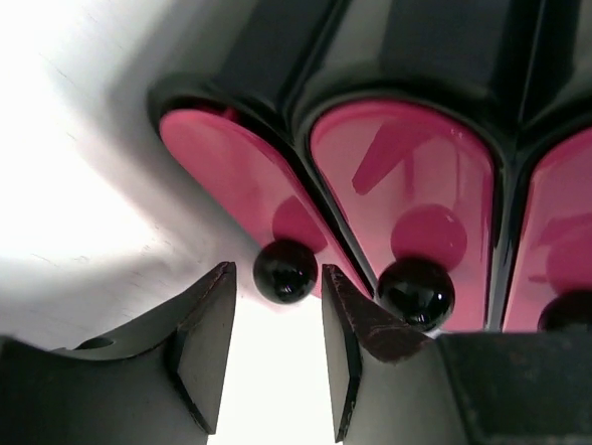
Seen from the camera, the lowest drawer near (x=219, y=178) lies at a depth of 0.15 metres.
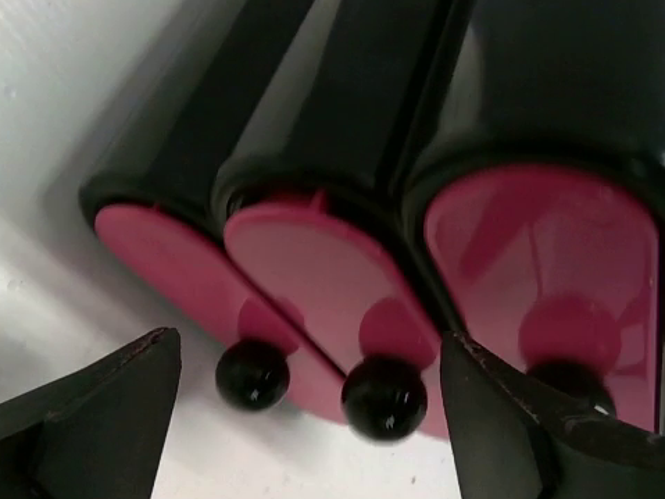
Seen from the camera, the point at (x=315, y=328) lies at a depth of 0.19 metres.
